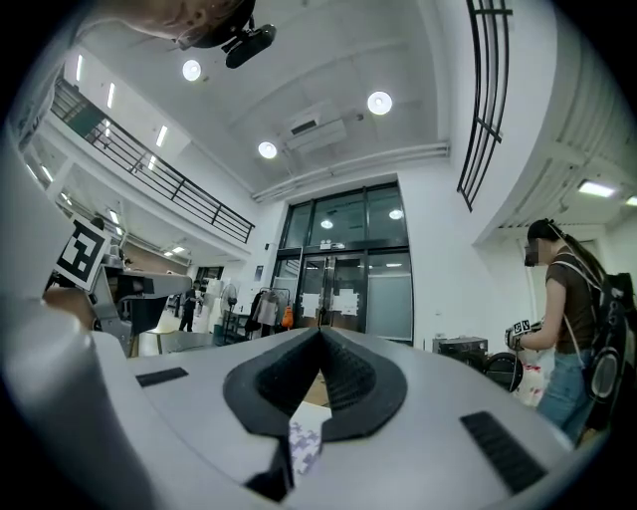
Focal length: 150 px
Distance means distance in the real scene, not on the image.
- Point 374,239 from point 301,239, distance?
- 229.9 cm.
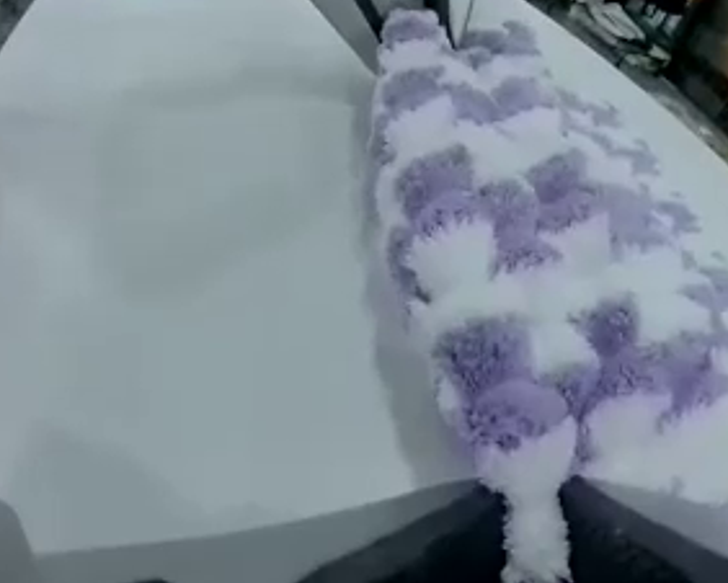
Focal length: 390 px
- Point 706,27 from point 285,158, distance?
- 364.6 cm.
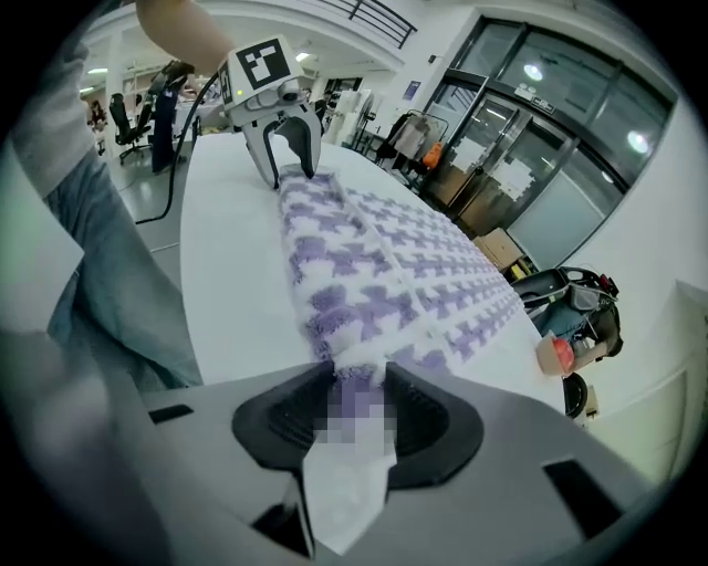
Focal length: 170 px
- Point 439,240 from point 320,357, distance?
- 31.1 cm.
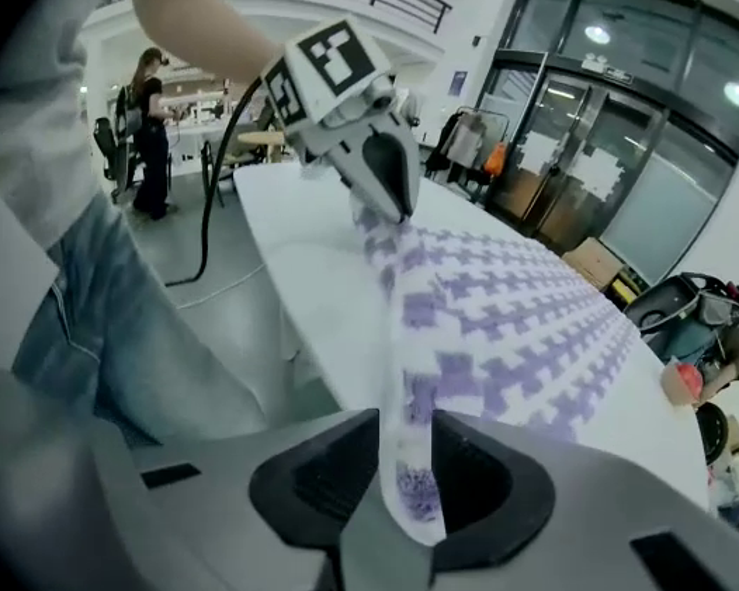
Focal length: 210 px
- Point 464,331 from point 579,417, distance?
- 14.3 cm.
